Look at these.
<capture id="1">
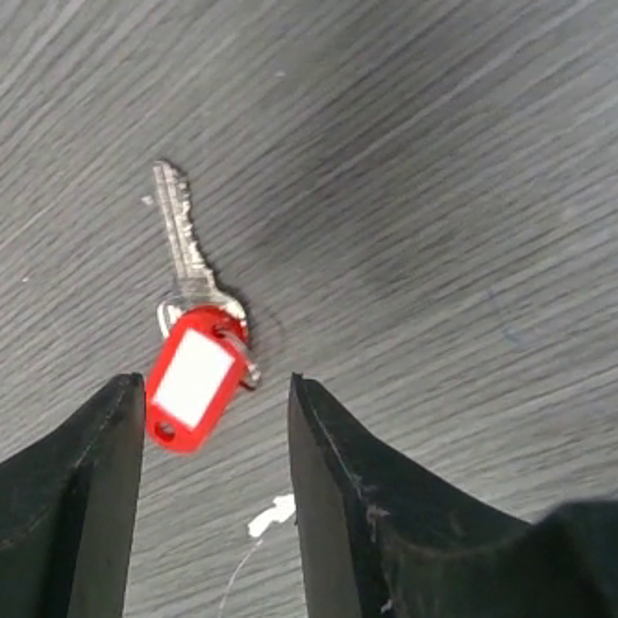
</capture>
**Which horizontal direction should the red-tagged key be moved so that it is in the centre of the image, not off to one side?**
Right.

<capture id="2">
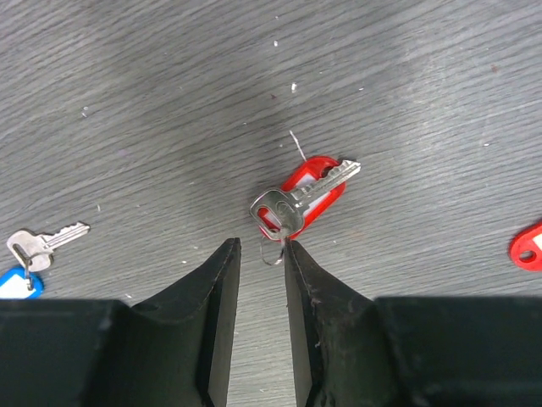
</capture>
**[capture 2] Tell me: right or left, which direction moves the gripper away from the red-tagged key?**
Left.

